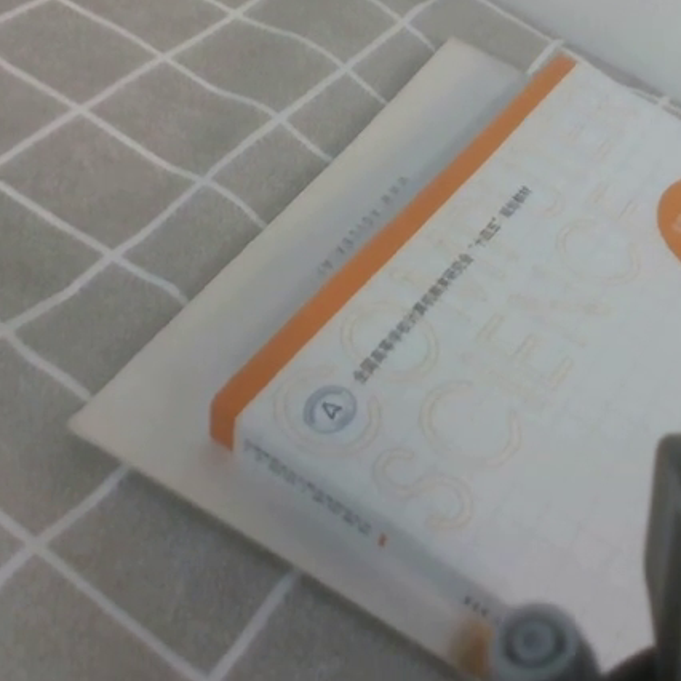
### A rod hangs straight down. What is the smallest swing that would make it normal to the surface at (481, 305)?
1 degree

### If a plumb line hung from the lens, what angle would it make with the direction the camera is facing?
39 degrees

